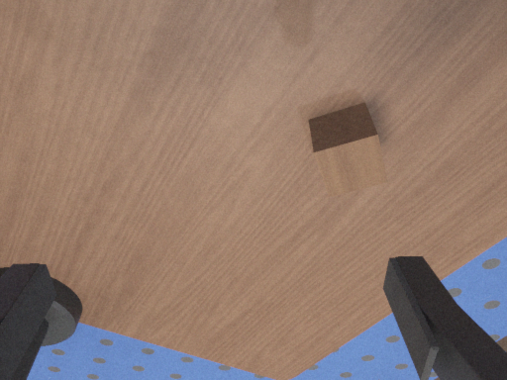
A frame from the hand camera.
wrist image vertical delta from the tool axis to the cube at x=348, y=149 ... up 2 millimeters
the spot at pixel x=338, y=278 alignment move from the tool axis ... right 81 millimeters, then down 137 millimeters
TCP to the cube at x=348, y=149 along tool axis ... 88 millimeters
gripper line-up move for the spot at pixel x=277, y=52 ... right 25 millimeters, then up 44 millimeters
